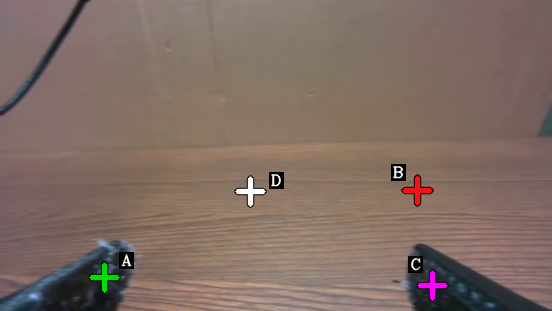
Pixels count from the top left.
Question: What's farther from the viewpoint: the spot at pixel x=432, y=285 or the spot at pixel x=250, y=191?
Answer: The spot at pixel x=250, y=191 sits farther back.

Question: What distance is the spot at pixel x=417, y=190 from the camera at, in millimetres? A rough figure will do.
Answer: Maybe 435 mm.

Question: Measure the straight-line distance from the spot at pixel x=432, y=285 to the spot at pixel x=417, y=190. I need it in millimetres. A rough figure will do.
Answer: roughly 397 mm

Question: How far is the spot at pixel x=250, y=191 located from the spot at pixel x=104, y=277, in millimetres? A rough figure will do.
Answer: I'd say 395 mm.

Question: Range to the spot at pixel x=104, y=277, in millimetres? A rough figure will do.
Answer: It's roughly 76 mm from the lens.

